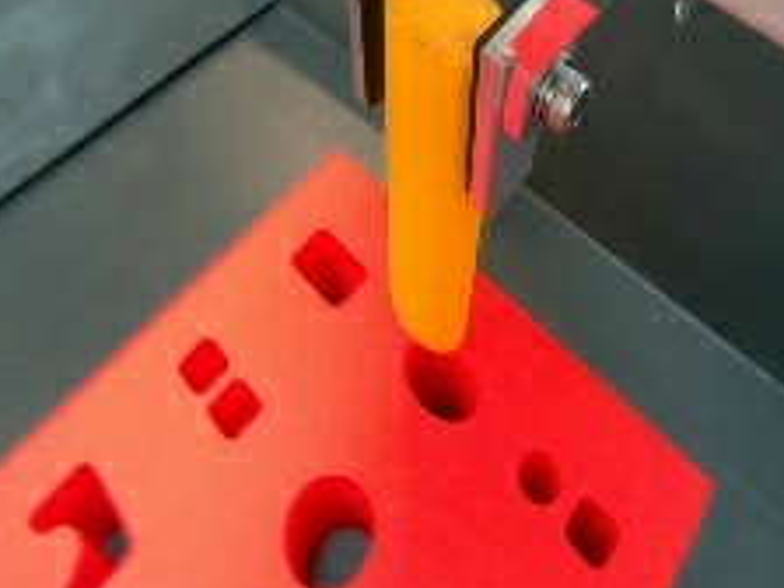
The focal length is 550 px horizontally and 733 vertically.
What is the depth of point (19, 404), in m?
0.302
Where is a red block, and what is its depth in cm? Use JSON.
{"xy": [166, 526], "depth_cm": 21.9}
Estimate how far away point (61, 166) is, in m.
0.394
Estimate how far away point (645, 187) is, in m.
0.311
